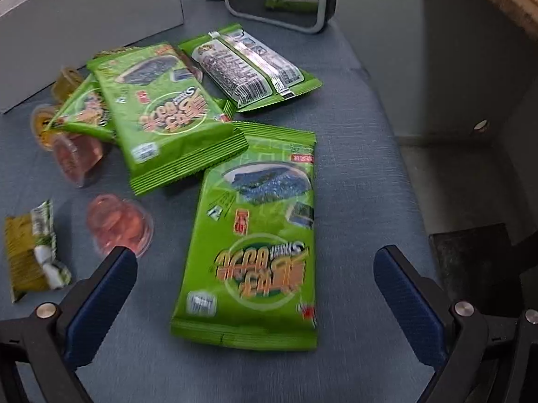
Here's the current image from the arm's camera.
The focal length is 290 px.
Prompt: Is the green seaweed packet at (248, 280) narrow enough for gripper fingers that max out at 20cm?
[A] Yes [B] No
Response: [A] Yes

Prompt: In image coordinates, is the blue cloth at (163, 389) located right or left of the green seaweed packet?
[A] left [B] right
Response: [A] left

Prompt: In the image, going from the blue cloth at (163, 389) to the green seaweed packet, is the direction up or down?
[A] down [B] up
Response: [B] up

